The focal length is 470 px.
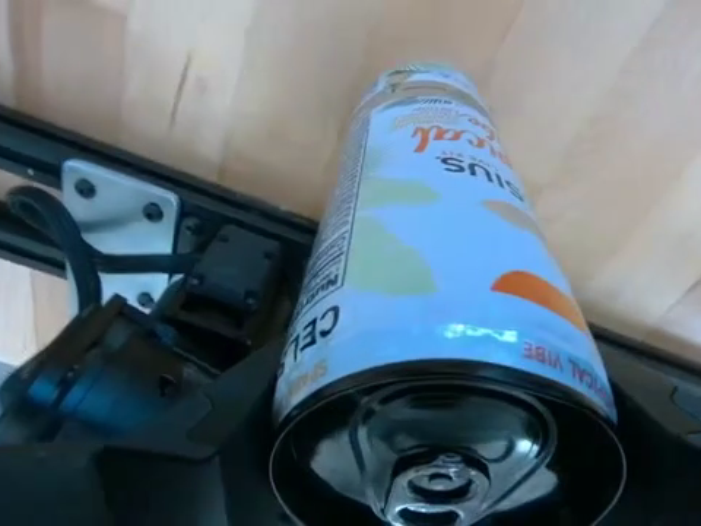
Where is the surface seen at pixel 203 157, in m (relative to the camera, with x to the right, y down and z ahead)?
(-0.067, -0.048, 0.218)

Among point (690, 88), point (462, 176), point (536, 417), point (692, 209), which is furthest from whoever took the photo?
point (692, 209)

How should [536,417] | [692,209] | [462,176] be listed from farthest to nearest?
1. [692,209]
2. [462,176]
3. [536,417]

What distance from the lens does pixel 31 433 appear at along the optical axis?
11.1cm

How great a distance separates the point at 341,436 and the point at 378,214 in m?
0.042

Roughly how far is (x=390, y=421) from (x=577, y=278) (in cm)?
20.2

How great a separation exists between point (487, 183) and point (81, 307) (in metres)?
0.160

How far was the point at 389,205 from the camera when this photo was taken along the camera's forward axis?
0.092m

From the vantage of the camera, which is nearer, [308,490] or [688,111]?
[308,490]

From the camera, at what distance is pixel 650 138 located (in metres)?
0.190

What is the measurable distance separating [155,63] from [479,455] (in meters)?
0.195

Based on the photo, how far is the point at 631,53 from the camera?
17.3 cm

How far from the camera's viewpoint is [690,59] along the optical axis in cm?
17.1

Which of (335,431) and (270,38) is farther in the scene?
(270,38)

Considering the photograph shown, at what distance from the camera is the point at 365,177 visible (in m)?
0.108

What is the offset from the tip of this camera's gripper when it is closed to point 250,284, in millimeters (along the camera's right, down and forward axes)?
(-51, -12, 69)

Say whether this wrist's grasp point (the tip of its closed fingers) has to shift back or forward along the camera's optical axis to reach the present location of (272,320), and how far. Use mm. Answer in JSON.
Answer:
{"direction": "forward", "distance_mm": 77}

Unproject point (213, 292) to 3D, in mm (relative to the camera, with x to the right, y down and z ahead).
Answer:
(-49, 11, 173)

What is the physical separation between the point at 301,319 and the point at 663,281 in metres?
0.221

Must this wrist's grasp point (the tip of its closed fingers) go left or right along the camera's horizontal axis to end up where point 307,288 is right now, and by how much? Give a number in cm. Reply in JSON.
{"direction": "left", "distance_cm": 2.2}

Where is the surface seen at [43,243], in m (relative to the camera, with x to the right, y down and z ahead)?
(-0.154, -0.010, 0.240)

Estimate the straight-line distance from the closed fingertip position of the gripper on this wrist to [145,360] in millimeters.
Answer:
67

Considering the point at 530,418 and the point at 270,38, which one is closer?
the point at 530,418

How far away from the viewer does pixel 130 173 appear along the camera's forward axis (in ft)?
0.689

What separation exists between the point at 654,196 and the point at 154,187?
0.722 feet

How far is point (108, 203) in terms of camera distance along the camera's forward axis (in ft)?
0.693

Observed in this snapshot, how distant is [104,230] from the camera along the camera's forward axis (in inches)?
8.62
